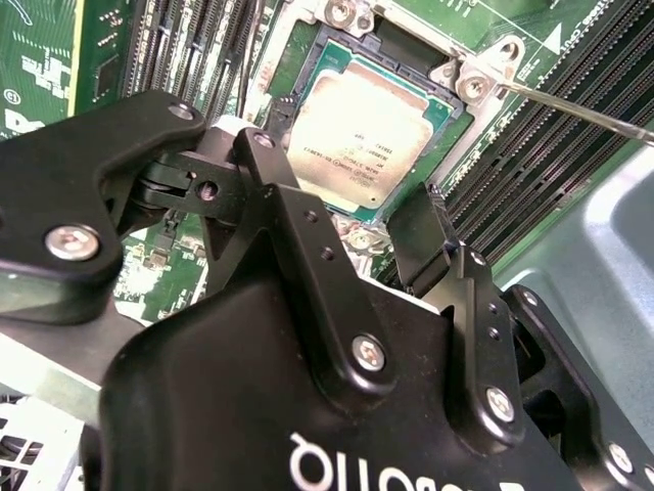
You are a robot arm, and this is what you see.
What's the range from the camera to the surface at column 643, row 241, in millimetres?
134
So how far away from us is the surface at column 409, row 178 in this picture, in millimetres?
150
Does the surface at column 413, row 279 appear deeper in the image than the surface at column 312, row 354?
Yes
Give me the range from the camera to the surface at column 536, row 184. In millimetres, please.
149
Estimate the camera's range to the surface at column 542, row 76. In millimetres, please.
126
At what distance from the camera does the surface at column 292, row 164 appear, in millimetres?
141
